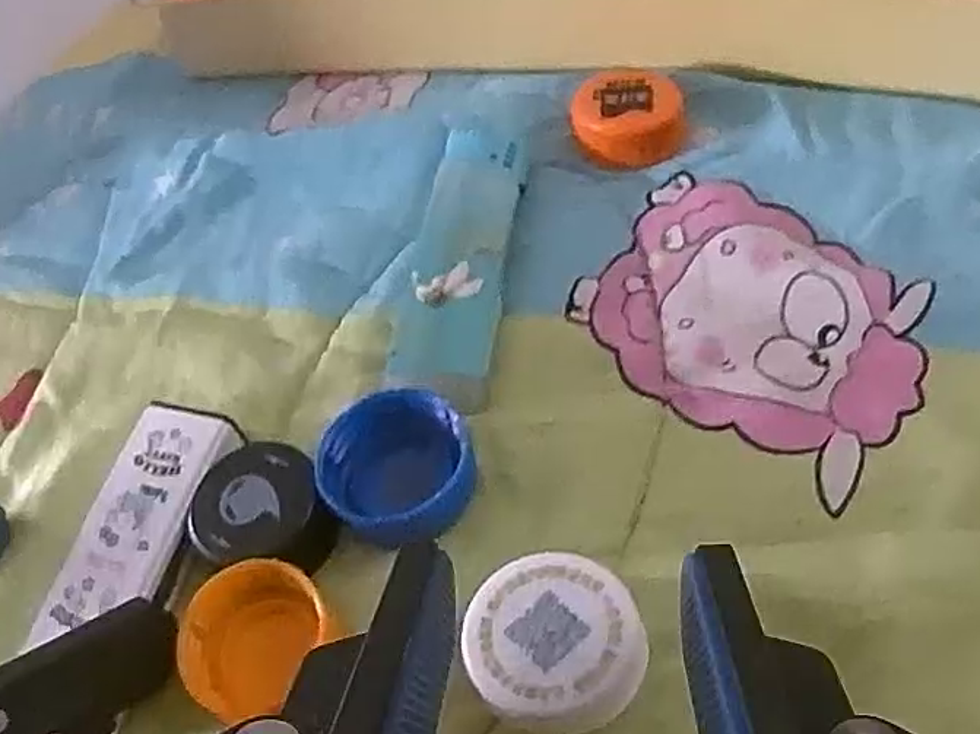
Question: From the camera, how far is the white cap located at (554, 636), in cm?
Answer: 13.9 centimeters.

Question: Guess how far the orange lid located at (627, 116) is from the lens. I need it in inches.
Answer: 9.0 inches.

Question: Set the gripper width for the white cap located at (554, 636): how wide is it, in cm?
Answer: 2.9 centimeters.

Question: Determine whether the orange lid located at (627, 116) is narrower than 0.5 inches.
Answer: No.

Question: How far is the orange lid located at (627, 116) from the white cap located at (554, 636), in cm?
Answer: 13.8 centimeters.

